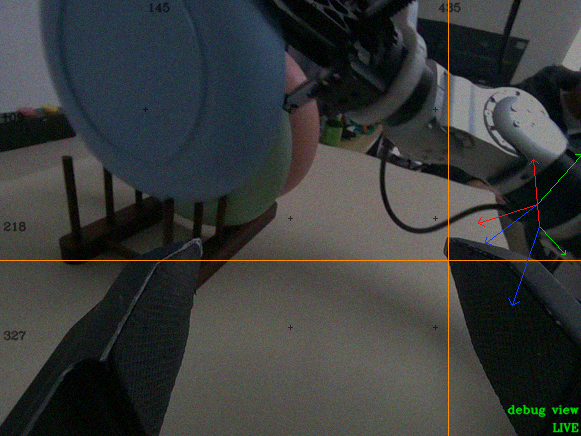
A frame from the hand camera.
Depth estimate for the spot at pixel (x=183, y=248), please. 89mm
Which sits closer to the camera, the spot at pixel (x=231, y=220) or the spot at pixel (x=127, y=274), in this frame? the spot at pixel (x=127, y=274)
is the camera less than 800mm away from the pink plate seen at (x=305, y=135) yes
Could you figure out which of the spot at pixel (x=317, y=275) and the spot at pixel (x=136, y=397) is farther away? the spot at pixel (x=317, y=275)
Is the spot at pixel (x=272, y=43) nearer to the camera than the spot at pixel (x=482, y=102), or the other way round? the spot at pixel (x=272, y=43)
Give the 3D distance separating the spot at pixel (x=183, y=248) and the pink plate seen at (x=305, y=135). 297mm
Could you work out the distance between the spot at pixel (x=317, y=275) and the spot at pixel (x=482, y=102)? 210mm
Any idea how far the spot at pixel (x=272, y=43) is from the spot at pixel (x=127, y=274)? 163mm
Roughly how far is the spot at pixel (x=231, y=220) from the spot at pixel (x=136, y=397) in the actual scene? 301mm
